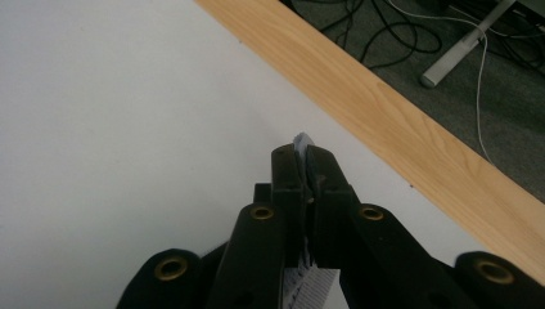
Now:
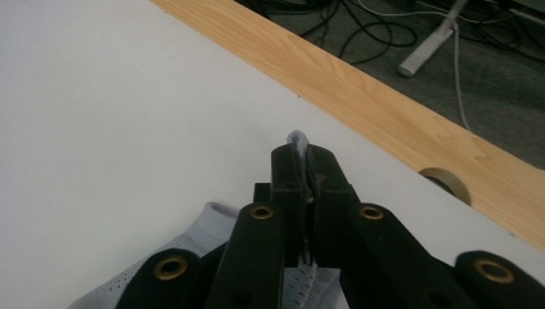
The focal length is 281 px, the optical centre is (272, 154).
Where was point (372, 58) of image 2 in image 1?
[394, 62]
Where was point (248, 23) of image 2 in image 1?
[331, 61]
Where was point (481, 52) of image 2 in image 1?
[503, 68]
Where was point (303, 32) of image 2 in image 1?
[326, 25]
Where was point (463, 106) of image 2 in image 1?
[480, 125]
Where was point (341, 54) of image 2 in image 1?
[363, 55]
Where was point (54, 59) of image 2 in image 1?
[107, 104]
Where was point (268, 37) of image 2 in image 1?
[355, 85]
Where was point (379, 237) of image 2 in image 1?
on the gripper
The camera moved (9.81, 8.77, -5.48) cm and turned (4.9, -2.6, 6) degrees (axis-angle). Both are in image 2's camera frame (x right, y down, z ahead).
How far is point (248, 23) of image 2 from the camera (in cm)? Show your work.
In image 1: (331, 61)
Lens distortion: small
Corrected for the turn = (331, 61) rotated by (-4.9, 2.6, -6) degrees = (334, 80)
Shift in x = 334 − 248 = 86 px
Pixels from centre = 334 − 272 = 62 px
Depth = (focal length × move right − pixels from centre × move ahead) / shift = (281 × 9.81 − 62 × (-5.48)) / 86 = (2756.61 − (-339.76)) / 86 = 3096.37 / 86 = 36.0 cm
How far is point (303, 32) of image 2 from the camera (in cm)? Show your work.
In image 1: (326, 25)
Lens distortion: small
Corrected for the turn = (326, 25) rotated by (-4.9, 2.6, -6) degrees = (325, 47)
Shift in x = 325 − 303 = 22 px
Pixels from centre = 325 − 272 = 53 px
Depth = (focal length × move right − pixels from centre × move ahead) / shift = (281 × 9.81 − 53 × (-5.48)) / 22 = (2756.61 − (-290.44)) / 22 = 3047.05 / 22 = 138.5 cm
